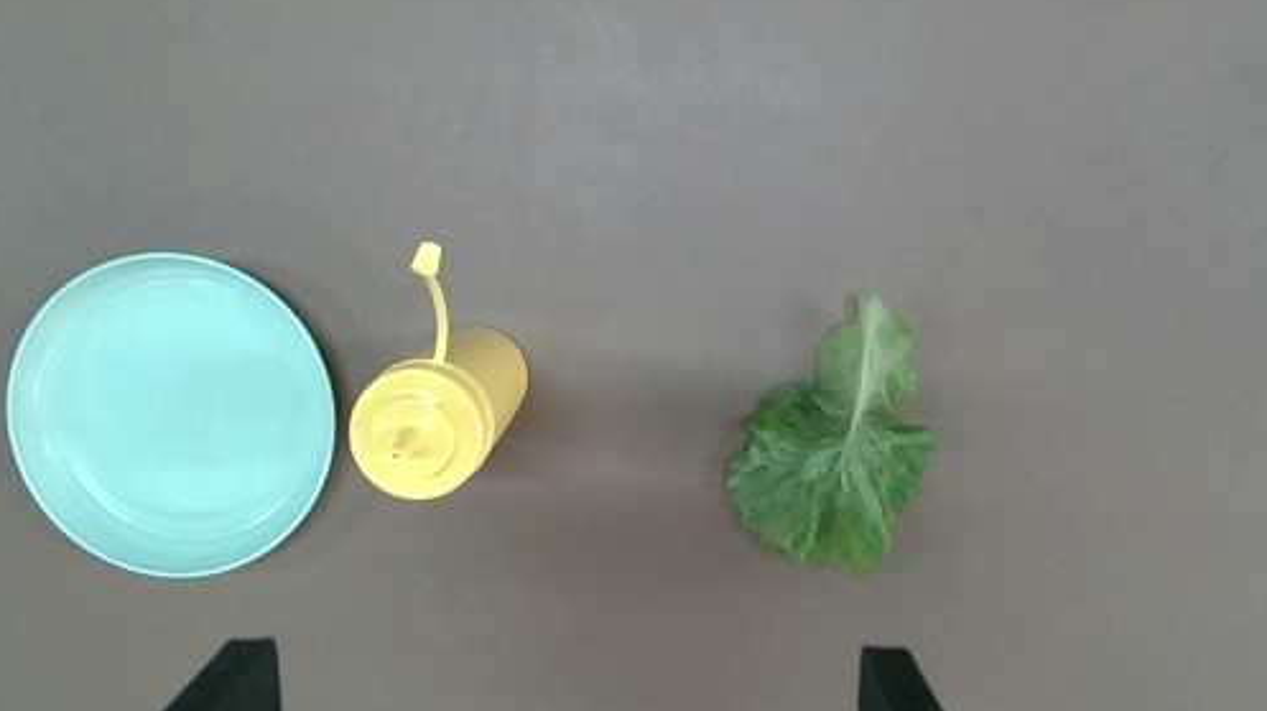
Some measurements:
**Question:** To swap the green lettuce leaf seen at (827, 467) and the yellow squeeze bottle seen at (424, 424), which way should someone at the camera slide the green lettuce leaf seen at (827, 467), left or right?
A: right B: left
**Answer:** B

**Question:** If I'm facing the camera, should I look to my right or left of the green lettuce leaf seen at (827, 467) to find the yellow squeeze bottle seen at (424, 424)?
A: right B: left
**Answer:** A

